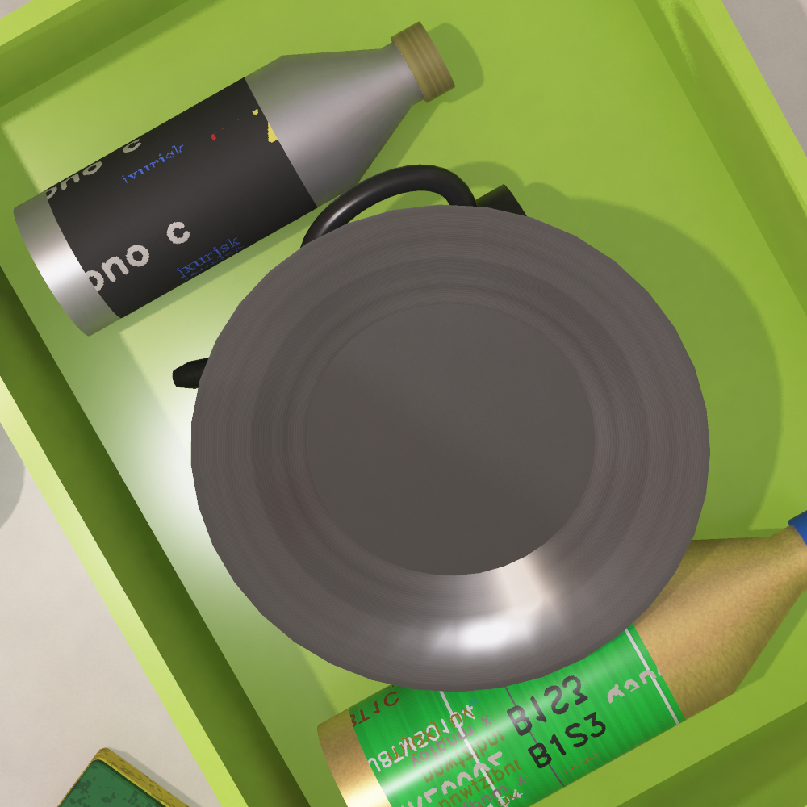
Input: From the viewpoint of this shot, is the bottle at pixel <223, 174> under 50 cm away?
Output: no
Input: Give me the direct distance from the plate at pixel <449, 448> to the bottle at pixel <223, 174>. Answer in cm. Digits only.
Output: 13.8
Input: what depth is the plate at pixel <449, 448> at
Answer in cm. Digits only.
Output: 77.2
